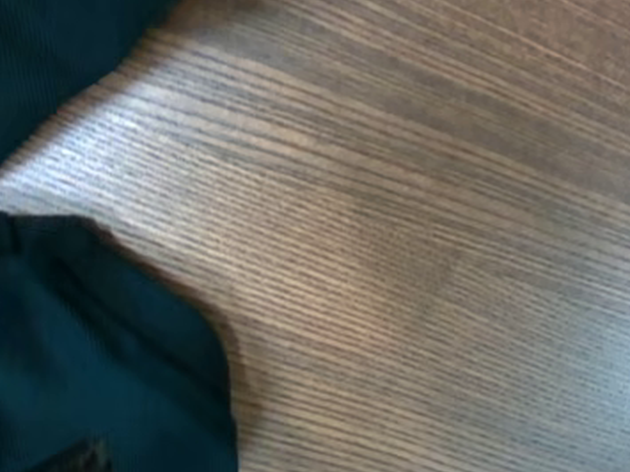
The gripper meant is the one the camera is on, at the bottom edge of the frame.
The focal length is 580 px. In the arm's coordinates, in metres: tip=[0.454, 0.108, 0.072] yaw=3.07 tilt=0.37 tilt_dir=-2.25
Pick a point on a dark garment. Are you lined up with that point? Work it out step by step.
Dark garment: at (16, 348)
Spot straight below the gripper: (338, 333)
Error right in the image: about -0.080 m
Error up in the image: about 0.006 m (as if seen from straight overhead; perspective puts the point's pixel below the landing spot)
Image right, in the arm's axes = (cos(yaw), sin(yaw)) = (cos(3.07), sin(3.07)) = (-0.997, 0.072)
Image up, in the arm's axes = (-sin(yaw), cos(yaw)) = (-0.072, -0.997)
Move = error right * image right + error up * image up = -0.080 * (-0.997, 0.072) + 0.006 * (-0.072, -0.997) = (0.079, -0.012) m
Goal = tip + move = (0.454, 0.108) + (0.079, -0.012) = (0.533, 0.096) m
Distance to move = sqrt(0.079^2 + (-0.012)^2) = 0.080 m
Lined up (within 0.02 m)? 0.080 >= 0.02, so no
